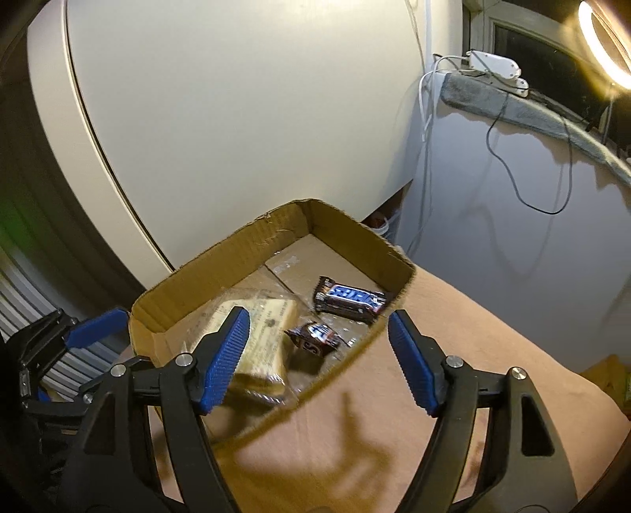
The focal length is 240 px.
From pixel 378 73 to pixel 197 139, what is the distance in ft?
1.042

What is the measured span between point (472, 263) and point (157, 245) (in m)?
0.771

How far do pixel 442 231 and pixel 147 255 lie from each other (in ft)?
2.385

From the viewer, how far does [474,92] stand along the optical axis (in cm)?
36.5

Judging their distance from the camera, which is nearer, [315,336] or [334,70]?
[315,336]

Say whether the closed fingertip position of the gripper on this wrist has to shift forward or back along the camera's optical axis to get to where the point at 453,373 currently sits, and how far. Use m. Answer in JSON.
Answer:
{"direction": "back", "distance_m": 0.064}

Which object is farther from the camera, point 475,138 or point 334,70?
point 475,138

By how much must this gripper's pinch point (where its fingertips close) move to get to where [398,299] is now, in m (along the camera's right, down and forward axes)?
(0.065, 0.005, 0.058)

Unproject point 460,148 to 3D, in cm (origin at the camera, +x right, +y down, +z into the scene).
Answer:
(34.9, -24.5, 48.1)

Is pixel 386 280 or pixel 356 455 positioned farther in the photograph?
pixel 386 280

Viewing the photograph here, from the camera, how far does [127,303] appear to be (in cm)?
33.0

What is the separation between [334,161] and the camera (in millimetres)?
372

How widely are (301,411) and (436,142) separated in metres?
0.622

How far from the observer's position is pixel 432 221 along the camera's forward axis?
26.86 inches

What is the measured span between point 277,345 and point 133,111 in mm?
229

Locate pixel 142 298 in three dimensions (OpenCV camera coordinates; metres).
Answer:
(-0.184, 0.052, 0.204)

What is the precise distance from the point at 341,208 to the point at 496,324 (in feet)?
1.092

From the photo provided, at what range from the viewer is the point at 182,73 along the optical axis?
15.1 centimetres

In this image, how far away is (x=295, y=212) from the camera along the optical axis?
0.298 m

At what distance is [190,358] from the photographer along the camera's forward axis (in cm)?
7.3

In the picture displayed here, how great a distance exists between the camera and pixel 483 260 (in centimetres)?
60.0

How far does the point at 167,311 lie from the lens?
0.232 m

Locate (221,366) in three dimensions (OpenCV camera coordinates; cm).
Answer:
(-3.6, 4.4, 7.8)

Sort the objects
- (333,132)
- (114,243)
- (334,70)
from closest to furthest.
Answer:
(114,243), (334,70), (333,132)

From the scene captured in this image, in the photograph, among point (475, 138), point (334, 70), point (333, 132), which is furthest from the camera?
point (475, 138)

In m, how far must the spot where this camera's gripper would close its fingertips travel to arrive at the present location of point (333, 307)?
0.110

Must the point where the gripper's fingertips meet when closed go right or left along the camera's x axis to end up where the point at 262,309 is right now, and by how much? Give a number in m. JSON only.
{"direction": "left", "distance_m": 0.048}
